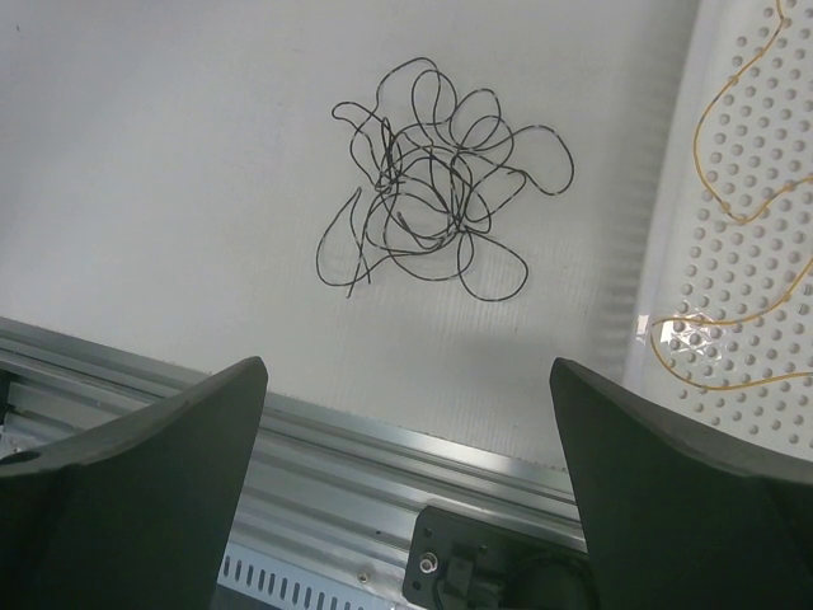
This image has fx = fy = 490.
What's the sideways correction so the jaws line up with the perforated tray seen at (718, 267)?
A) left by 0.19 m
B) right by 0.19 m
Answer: B
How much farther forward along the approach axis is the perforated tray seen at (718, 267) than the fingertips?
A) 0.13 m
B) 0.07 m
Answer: A
